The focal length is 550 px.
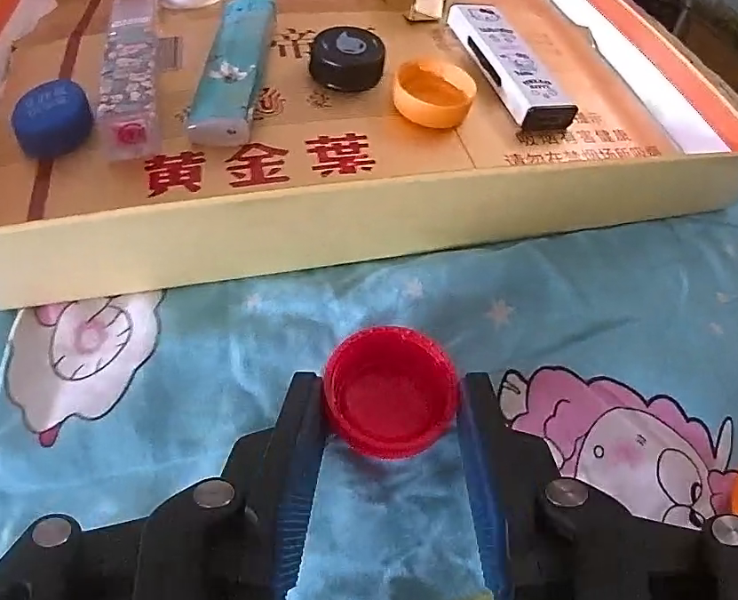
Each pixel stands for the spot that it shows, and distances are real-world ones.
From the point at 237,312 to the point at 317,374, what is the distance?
3.0 cm

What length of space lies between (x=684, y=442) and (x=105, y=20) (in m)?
0.283

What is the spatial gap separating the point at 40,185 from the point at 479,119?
16.1 centimetres

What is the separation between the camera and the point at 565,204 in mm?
155

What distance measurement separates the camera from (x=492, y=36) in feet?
0.694

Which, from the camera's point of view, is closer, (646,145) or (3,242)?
(3,242)

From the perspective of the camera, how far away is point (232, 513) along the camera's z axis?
0.080 meters

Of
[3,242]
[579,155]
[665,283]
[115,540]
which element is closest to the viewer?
[115,540]

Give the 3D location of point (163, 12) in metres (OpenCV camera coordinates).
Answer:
(-0.098, -0.131, 0.218)

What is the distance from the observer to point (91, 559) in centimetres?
7.1

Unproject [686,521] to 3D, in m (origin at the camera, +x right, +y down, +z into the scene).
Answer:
(0.082, 0.061, 0.120)

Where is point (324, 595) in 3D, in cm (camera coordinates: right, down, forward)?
(-1.0, 6.3, 10.6)

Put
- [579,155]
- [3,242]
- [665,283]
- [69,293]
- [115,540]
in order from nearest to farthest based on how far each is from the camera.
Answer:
1. [115,540]
2. [3,242]
3. [69,293]
4. [665,283]
5. [579,155]

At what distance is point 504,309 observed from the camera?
15.0cm

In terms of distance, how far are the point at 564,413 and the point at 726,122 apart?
0.147m

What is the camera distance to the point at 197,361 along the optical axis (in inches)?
5.14

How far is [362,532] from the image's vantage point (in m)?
0.114

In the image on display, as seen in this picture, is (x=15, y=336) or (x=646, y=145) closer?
(x=15, y=336)

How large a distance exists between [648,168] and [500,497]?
11.8cm

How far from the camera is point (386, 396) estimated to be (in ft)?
0.428

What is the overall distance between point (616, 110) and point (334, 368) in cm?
18.0

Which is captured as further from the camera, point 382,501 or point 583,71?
point 583,71

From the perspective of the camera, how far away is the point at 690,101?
0.199 meters
